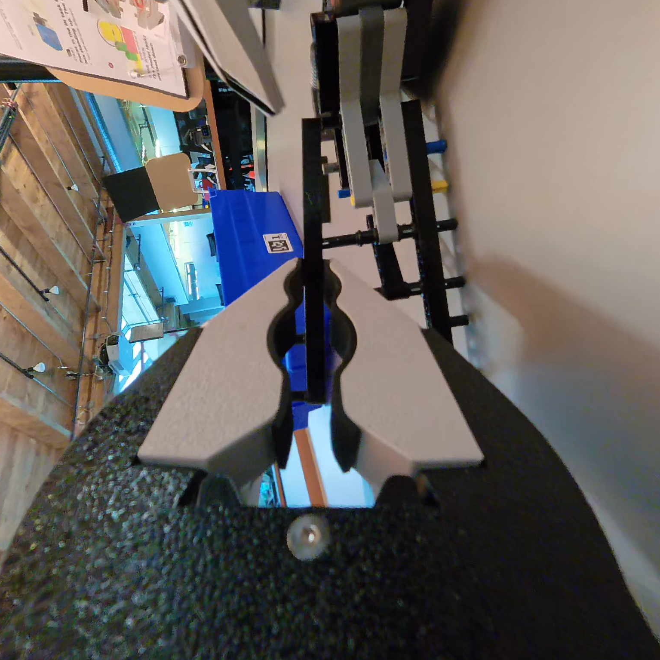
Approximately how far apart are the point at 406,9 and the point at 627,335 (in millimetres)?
121

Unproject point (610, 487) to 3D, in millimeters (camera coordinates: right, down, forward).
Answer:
(77, 43, 107)

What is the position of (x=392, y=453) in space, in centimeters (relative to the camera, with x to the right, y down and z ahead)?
(1.1, 2.2, 6.9)

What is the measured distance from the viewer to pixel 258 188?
2.354 feet

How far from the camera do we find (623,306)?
0.09 metres

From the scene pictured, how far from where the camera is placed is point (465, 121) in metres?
0.12

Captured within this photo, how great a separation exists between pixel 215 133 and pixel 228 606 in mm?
1969

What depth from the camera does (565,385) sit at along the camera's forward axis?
11.2 cm

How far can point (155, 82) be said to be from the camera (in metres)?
0.41

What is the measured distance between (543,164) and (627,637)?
4.08 inches

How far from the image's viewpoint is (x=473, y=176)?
0.418 ft

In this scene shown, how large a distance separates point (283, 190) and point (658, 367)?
1.494 feet

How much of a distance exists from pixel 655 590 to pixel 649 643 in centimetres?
7.3

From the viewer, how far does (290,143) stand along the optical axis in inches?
14.83

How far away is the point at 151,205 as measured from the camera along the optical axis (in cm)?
190.2

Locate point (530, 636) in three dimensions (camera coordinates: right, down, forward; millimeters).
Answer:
(23, 36, 47)

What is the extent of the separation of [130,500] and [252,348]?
41 mm

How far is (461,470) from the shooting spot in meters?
0.07
